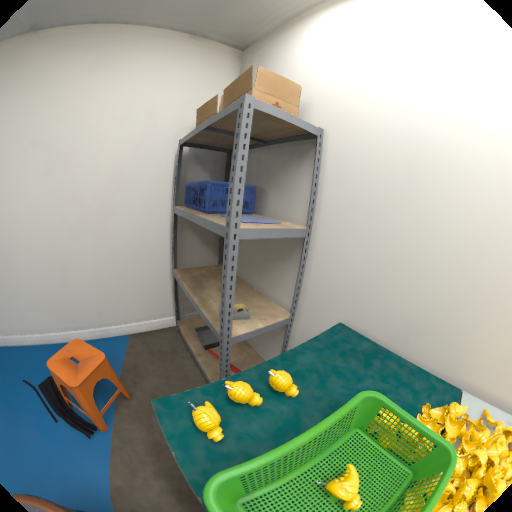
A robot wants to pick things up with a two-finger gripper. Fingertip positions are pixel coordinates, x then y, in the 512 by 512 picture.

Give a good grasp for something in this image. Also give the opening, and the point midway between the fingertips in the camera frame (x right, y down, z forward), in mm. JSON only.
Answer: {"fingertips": [[272, 391], [292, 379]], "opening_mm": 69, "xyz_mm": [67, 317, 435]}

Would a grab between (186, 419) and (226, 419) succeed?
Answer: Yes

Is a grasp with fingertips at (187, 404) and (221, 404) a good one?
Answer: No

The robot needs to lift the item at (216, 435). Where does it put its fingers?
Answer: [[190, 426], [225, 422]]

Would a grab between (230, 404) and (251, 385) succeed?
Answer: Yes

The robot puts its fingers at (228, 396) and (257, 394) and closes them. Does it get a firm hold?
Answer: No

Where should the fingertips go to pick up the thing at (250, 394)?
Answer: [[233, 405], [253, 387]]

